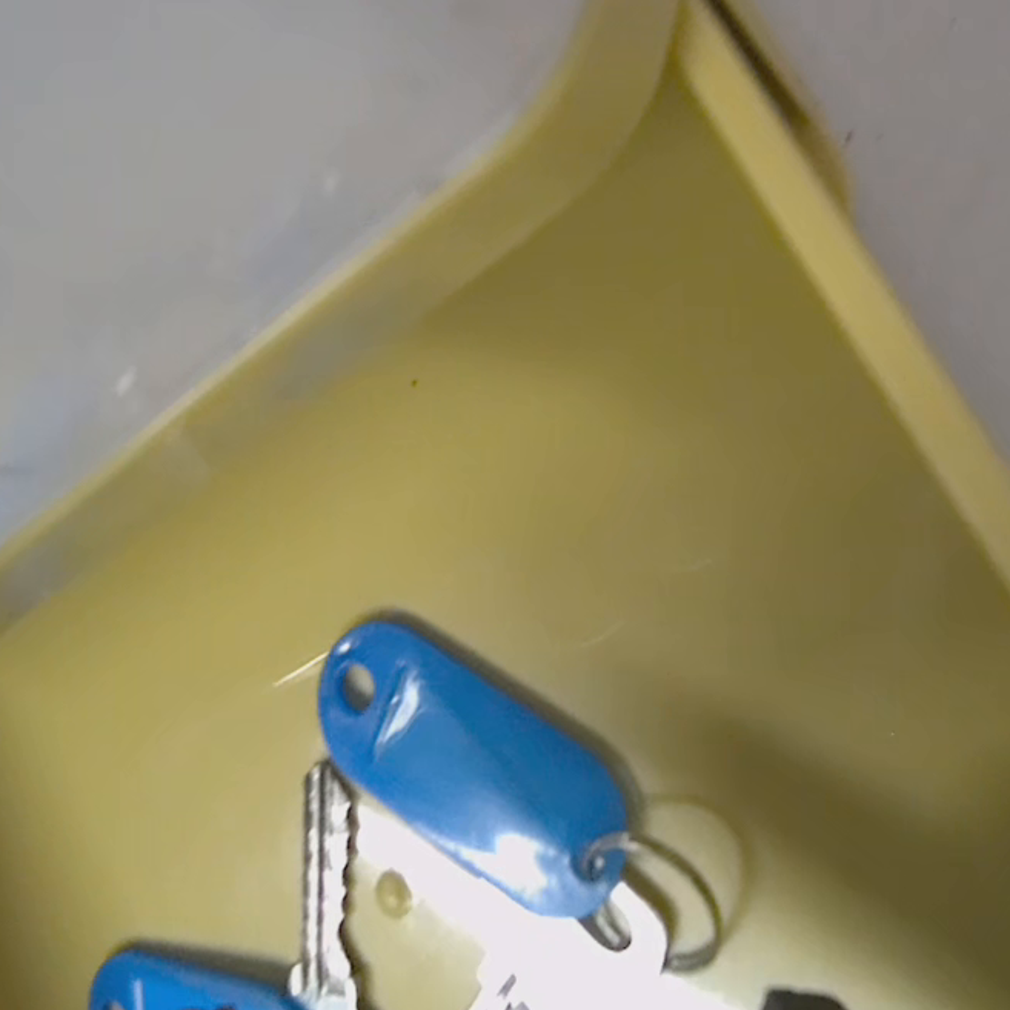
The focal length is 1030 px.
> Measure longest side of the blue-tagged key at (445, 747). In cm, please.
4.7
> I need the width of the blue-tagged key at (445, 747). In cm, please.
2.3
